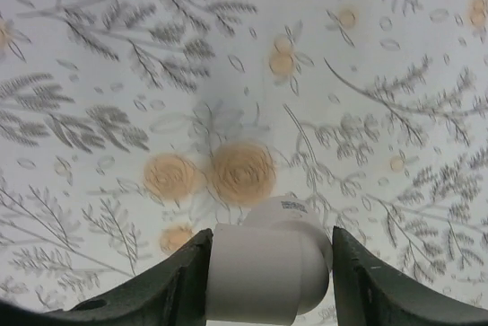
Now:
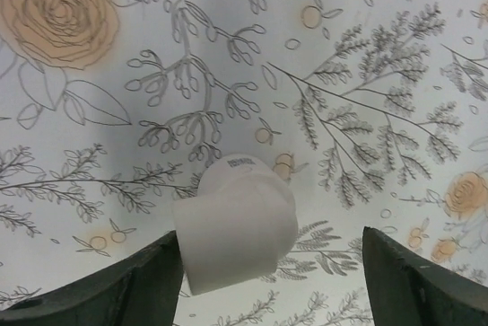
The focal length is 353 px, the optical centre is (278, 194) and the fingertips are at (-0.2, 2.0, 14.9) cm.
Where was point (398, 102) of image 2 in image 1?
[458, 213]
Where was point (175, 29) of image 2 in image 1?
[308, 179]
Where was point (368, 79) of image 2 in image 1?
[435, 199]
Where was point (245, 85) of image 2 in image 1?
[350, 209]
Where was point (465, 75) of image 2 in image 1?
out of view
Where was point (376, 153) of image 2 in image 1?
[440, 247]
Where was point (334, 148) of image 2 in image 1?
[409, 246]
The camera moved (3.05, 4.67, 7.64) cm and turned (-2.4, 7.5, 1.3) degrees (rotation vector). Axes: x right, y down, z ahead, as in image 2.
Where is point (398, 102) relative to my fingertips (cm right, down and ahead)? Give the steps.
In image 1: (458, 213)
Lens distortion: small
Without the rotation = (458, 213) rotated by (2.4, -7.5, -1.3) degrees = (403, 194)
Disparity in y = 194 - 102 = 92 px
Pixels from centre = 194 - 194 = 0 px
Depth = (focal length · move down - pixels from centre · move ahead) / disparity = (353 · 4.67 - 0 · 7.64) / 92 = (1648.51 - 0) / 92 = 1648.51 / 92 = 17.9 cm
Right of the camera = (x - centre x) · depth / focal length = (398 - 278) · 17.9 / 353 = 6.1 cm
Down from the camera = (y - centre y) · depth / focal length = (102 - 194) · 17.9 / 353 = -4.7 cm
From the fingertips = (right, down, depth) - fingertips = (6.1, -4.7, 17.9) - (-0.2, 2.0, 14.9) = (6.3, -6.7, 3.0) cm
Between the fingers? no
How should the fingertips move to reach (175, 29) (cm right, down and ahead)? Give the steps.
In image 1: (308, 179)
Lens distortion: small
Without the rotation = (308, 179) rotated by (2.4, -7.5, -1.3) degrees = (261, 164)
Disparity in y = 164 - 29 = 135 px
Pixels from centre = 164 - 194 = -30 px
Depth = (focal length · move down - pixels from centre · move ahead) / disparity = (353 · 4.67 - (-30) · 7.64) / 135 = (1648.51 - (-229.2)) / 135 = 1877.71 / 135 = 13.9 cm
Right of the camera = (x - centre x) · depth / focal length = (175 - 278) · 13.9 / 353 = -4.1 cm
Down from the camera = (y - centre y) · depth / focal length = (29 - 194) · 13.9 / 353 = -6.5 cm
From the fingertips = (right, down, depth) - fingertips = (-4.1, -6.5, 13.9) - (-0.2, 2.0, 14.9) = (-3.9, -8.5, -1.0) cm
Between the fingers? no
